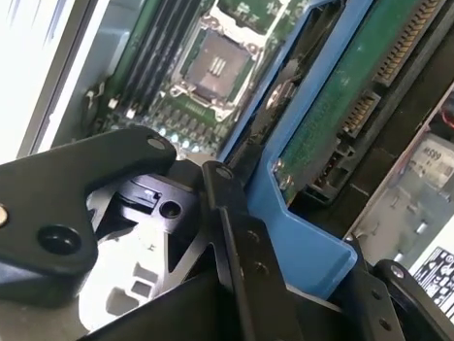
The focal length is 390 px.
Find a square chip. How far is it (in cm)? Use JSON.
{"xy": [220, 60], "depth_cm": 42.0}
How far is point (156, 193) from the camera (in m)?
0.108
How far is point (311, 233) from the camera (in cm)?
11.1
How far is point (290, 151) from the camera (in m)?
0.137
